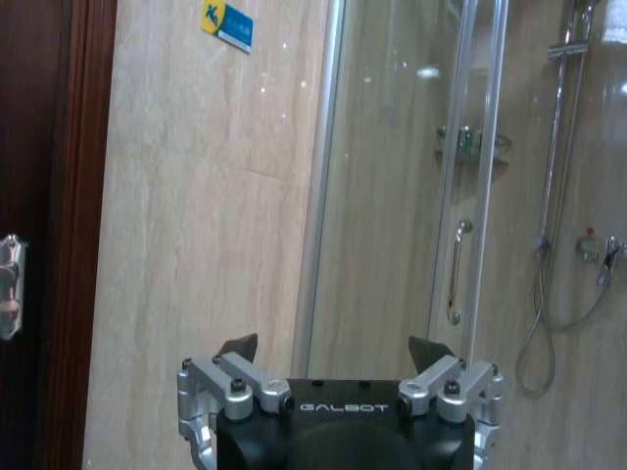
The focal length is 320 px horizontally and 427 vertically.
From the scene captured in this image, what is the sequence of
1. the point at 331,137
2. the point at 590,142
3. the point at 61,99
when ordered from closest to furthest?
the point at 61,99 < the point at 331,137 < the point at 590,142

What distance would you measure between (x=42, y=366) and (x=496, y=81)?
918 mm

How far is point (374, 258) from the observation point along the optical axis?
2.485ft

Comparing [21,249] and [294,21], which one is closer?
[21,249]

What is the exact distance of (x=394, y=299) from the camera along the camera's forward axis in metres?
0.71

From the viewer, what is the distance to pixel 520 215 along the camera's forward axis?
1302 millimetres

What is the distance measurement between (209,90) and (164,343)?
1.382 ft

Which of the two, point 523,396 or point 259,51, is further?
point 523,396

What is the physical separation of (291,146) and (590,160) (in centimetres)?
110.0

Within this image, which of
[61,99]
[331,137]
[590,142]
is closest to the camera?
[61,99]

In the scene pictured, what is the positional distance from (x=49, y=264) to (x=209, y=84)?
1.309 feet

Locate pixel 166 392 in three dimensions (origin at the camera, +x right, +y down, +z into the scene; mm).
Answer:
(-341, 255, 677)

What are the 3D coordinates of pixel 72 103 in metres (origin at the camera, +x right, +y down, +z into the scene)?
(-0.432, -0.170, 0.533)

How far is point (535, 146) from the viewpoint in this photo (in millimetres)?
1285

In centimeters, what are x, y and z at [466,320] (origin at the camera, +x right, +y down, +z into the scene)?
(27.8, 12.4, 61.4)

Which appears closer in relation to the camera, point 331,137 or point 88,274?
point 88,274

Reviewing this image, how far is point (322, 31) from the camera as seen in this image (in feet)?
2.94

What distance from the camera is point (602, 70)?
1.15 metres

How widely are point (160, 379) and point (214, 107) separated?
0.46 meters

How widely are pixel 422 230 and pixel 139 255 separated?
57.9 centimetres

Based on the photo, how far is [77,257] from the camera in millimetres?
543

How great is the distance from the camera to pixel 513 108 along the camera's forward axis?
135.8 centimetres

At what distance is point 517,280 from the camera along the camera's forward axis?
128.9 cm
